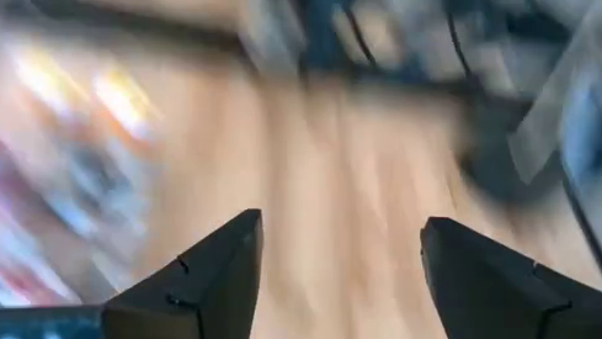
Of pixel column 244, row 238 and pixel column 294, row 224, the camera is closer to pixel column 244, row 238.
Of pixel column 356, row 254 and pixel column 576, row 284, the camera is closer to pixel column 576, row 284.
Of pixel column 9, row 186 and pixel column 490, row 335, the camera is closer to pixel column 490, row 335.
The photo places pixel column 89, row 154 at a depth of 0.386 meters.
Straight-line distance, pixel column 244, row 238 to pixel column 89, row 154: 0.358 meters.
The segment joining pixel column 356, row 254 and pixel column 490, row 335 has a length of 0.324 meters.
